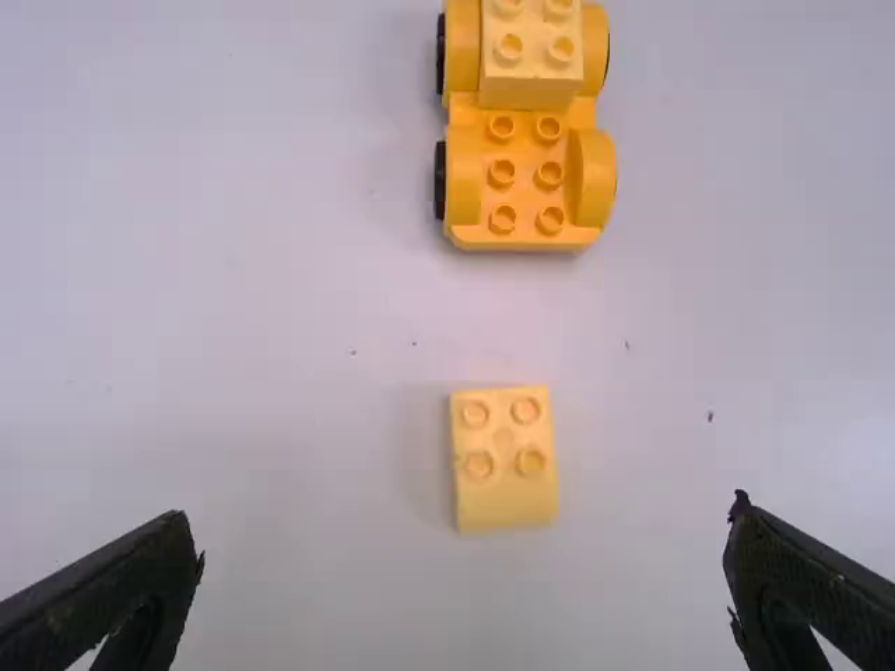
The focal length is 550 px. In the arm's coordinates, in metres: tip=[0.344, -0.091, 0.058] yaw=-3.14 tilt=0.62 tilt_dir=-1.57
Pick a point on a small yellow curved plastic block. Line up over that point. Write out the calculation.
Small yellow curved plastic block: pixel (504, 456)
Spot straight below the gripper: (461, 491)
Gap right in the image ≈ 0.014 m
Gap up in the image ≈ 0.011 m
Image right, in the arm's axes = (cos(yaw), sin(yaw)) = (cos(-3.14), sin(-3.14)) = (-1.000, -0.002)
Image up, in the arm's axes = (-sin(yaw), cos(yaw)) = (0.002, -1.000)
Move = gap right × image right + gap up × image up = 0.014 × (-1.000, -0.002) + 0.011 × (0.002, -1.000) = (-0.014, -0.011) m
Target = tip + move = (0.344, -0.091) + (-0.014, -0.011) = (0.330, -0.102) m
Length of the move = √((-0.014)² + (-0.011)²) = 0.018 m
Lined up already (within 0.02 m)? 0.018 < 0.02, so yes
